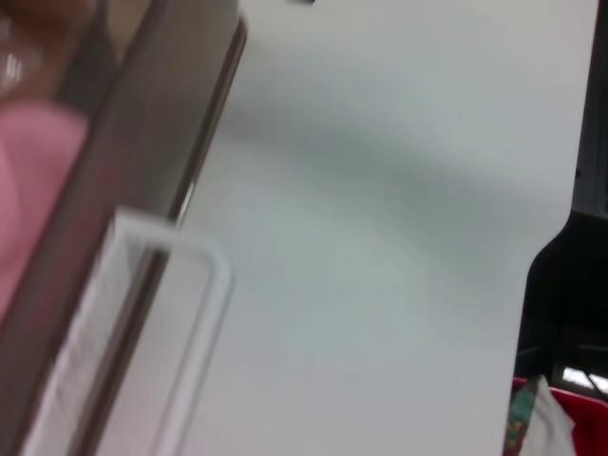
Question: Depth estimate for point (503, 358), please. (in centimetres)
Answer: In camera coordinates, point (503, 358) has a depth of 40.5 centimetres.

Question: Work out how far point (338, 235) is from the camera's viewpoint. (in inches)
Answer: Measured from the camera, point (338, 235) is 16.3 inches away.

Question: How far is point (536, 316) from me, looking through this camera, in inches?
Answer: From where the picture was taken, point (536, 316) is about 40.7 inches away.

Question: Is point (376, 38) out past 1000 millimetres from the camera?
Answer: No.

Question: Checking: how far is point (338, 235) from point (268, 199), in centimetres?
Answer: distance from point (338, 235) to point (268, 199) is roughly 5.6 centimetres

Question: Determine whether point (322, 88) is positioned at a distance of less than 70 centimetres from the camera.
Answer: Yes.

